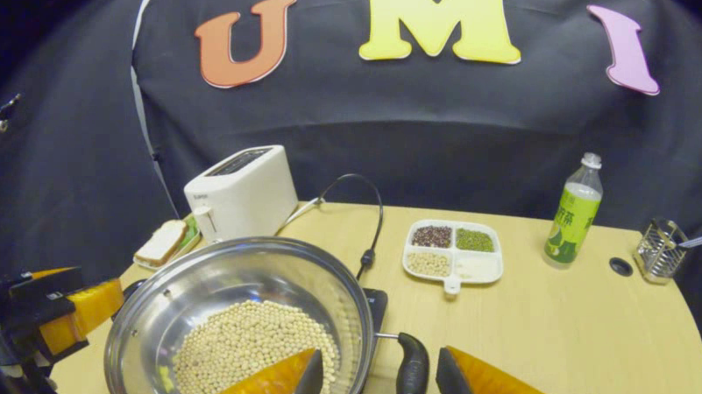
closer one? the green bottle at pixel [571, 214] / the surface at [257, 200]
It's the green bottle at pixel [571, 214].
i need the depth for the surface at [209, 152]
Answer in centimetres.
The surface at [209, 152] sits about 74.8 cm away.
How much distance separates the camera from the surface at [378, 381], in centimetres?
About 23.8 cm.
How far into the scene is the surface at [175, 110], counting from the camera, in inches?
27.3 in from the camera.
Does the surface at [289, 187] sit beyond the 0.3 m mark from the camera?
yes
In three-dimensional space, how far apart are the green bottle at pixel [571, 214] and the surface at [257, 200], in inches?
That's roughly 20.0 in.
